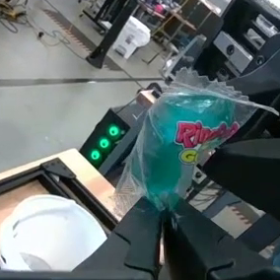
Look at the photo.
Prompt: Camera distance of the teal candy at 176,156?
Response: 0.10 m.

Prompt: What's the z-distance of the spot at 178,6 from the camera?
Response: 4.99 m.

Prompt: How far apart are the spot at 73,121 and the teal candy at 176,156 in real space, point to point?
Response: 2.80 m.

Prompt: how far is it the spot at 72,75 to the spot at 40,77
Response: 0.59 m.

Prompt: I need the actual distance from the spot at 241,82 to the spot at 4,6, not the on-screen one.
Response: 4.12 m.

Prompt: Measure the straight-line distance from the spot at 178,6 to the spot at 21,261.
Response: 5.17 m.

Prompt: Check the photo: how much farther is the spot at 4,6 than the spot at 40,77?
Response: 0.56 m.

